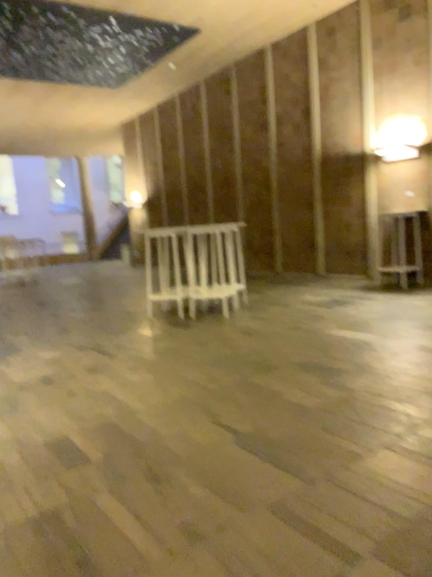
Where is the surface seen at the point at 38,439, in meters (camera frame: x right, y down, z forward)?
(-0.99, 0.88, 2.70)

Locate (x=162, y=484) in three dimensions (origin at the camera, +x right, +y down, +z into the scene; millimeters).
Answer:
(-237, 904, 2164)

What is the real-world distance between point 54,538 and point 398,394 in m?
2.14

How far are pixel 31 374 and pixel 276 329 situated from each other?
234 centimetres

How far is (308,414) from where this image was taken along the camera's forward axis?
9.23 feet

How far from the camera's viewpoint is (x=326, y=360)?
3.80 meters

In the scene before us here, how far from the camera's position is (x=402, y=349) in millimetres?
3961

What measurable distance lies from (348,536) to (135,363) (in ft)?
8.63

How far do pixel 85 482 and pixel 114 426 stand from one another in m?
0.61

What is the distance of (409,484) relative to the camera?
205cm

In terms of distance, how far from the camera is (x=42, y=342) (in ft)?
16.2

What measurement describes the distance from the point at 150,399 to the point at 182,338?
62.0 inches

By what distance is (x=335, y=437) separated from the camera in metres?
2.50

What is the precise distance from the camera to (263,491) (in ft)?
6.76

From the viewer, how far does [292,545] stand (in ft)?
5.61

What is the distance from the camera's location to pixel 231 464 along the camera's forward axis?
2307 mm

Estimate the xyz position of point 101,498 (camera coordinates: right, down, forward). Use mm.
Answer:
(-489, 927, 2080)

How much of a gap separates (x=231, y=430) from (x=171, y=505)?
74 centimetres
